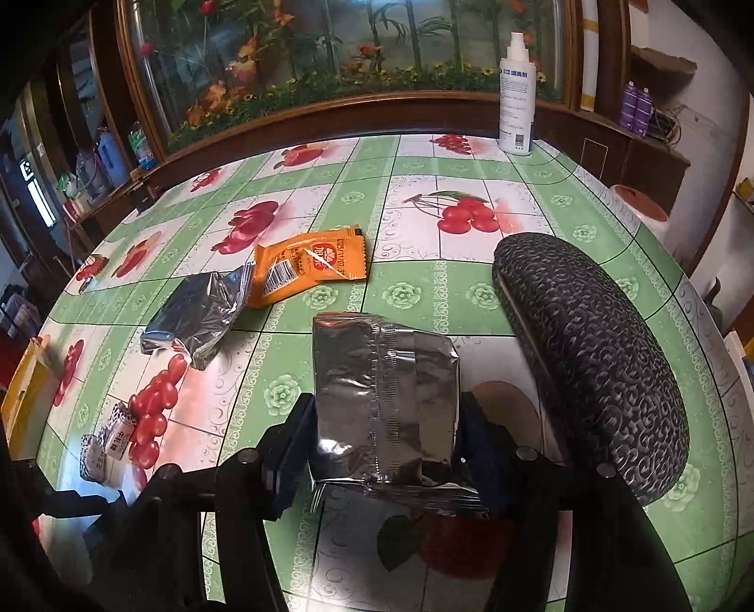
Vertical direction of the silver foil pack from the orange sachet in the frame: down
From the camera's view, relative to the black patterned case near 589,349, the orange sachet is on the left.
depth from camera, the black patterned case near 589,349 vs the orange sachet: closer
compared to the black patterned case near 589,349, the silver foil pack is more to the left in this shot.
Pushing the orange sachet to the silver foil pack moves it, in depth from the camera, closer
